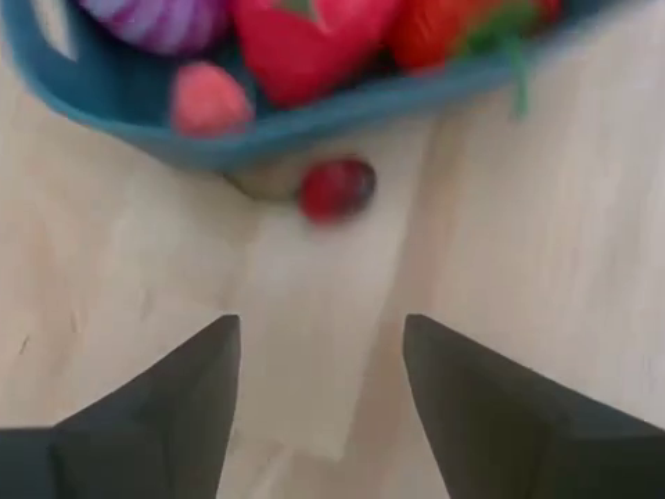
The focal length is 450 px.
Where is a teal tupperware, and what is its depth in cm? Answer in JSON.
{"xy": [103, 85], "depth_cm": 12.8}
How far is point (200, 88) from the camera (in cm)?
12.3
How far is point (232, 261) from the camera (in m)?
0.146
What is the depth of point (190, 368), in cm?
7.5
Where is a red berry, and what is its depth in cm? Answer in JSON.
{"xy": [337, 189], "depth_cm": 13.0}
